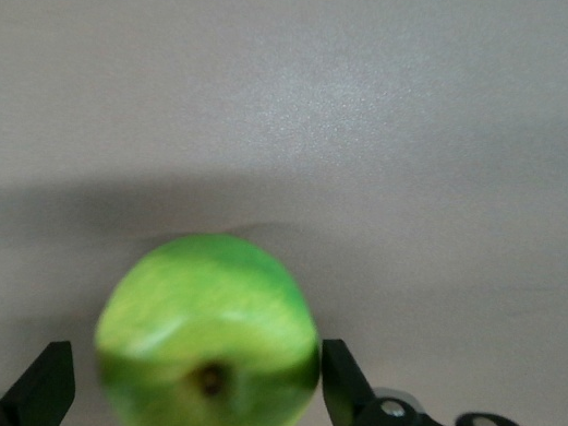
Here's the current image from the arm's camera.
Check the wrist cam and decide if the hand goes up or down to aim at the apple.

up

